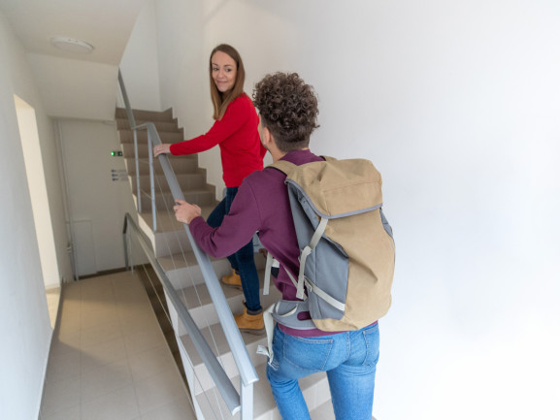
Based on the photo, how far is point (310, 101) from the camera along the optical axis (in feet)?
2.90

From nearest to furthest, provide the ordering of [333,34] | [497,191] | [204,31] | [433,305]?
1. [497,191]
2. [433,305]
3. [333,34]
4. [204,31]

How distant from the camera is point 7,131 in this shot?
1839 millimetres

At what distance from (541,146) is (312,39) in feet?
4.50

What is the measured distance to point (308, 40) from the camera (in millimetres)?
1796

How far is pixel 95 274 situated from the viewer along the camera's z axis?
5.57 metres

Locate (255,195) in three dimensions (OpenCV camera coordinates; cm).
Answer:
(-7, -4, 84)

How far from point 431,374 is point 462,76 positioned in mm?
1326

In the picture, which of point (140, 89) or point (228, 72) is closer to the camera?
point (228, 72)

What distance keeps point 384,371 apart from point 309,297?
107 centimetres

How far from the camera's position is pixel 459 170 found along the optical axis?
114cm

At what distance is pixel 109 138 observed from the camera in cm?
529

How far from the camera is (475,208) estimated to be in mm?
1105

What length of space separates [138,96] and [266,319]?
5.21m

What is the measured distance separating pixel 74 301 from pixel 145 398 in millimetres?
2025

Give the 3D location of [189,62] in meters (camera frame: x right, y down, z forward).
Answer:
(-1.16, -1.91, 3.68)

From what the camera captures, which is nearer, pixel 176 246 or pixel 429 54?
pixel 429 54

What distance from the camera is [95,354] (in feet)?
8.17

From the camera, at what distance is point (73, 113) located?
4005mm

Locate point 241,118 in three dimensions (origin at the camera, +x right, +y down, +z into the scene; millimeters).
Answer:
(-180, -427, 1327)

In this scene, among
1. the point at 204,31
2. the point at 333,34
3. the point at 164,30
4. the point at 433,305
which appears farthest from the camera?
the point at 164,30

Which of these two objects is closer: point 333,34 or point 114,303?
point 333,34

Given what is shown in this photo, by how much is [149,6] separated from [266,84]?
17.6ft
